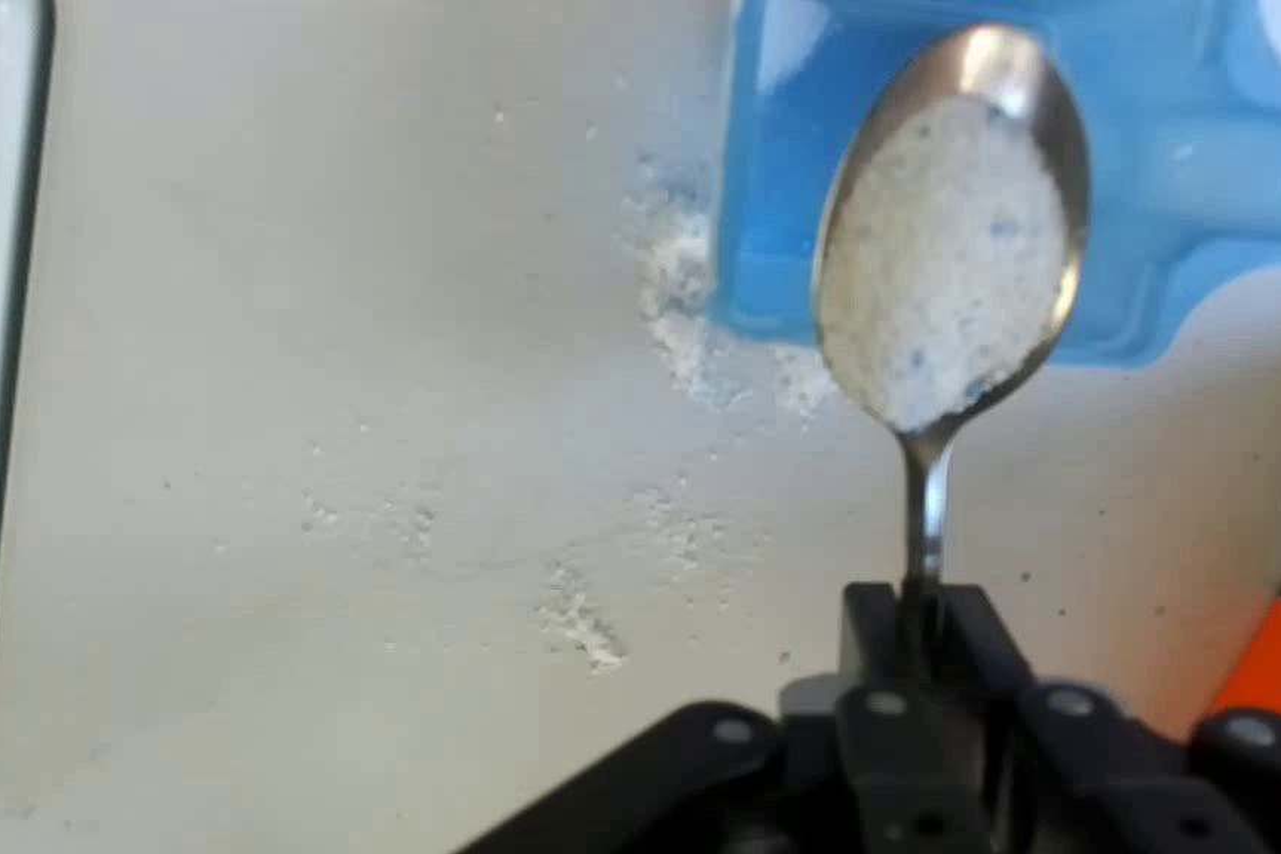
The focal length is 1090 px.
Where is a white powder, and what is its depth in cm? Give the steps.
Location: (949, 262)
Endpoints: (861, 404), (1027, 128)
Size in pixels = √((1027 − 861)² + (404 − 128)²) = 322 px
Real size ≈ 4.3 cm
Depth = focal length × real size ÷ size in pixels = 1090 × 4.3 ÷ 322 = 14.6 cm
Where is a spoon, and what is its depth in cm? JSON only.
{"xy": [926, 499], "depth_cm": 16.6}
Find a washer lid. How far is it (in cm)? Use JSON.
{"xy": [201, 715], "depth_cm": 22.5}
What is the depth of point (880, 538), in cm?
23.6
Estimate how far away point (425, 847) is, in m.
0.249
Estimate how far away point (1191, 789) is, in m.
0.104
